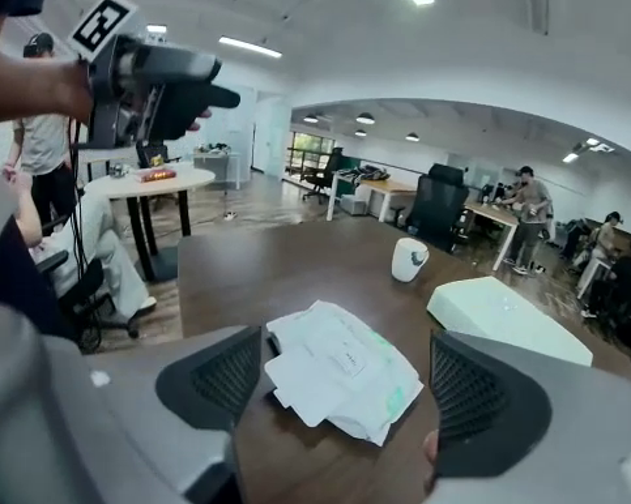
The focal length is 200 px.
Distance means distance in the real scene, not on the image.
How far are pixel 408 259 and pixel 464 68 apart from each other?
330.9 centimetres

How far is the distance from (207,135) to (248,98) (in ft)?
4.476

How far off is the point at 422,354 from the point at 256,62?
19.808 feet

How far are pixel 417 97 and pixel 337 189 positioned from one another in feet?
7.174

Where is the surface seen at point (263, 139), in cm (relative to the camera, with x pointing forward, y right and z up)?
(578.9, -177.8, 360.2)

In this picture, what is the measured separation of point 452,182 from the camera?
150.9cm

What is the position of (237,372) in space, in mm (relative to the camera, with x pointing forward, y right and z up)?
(75, -33, -50)

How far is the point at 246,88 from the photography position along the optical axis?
3835 mm

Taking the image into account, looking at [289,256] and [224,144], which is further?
[224,144]

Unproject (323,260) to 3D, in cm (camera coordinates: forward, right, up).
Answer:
(52.3, 2.0, -2.3)

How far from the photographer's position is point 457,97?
1.801m

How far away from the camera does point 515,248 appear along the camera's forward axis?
2.340m

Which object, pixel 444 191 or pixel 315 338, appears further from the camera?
pixel 444 191

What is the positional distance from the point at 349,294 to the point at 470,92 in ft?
10.534

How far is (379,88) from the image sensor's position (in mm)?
2694

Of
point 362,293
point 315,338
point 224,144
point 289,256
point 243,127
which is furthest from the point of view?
point 243,127

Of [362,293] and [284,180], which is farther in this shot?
[284,180]

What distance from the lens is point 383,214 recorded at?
2.172 metres

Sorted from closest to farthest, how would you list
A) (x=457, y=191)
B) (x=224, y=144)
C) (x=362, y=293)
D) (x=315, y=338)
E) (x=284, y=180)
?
(x=315, y=338) < (x=362, y=293) < (x=457, y=191) < (x=224, y=144) < (x=284, y=180)

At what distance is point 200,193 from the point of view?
11.885 ft

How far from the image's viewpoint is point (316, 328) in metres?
0.278

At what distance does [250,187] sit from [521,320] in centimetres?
495.4

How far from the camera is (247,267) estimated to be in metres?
0.455
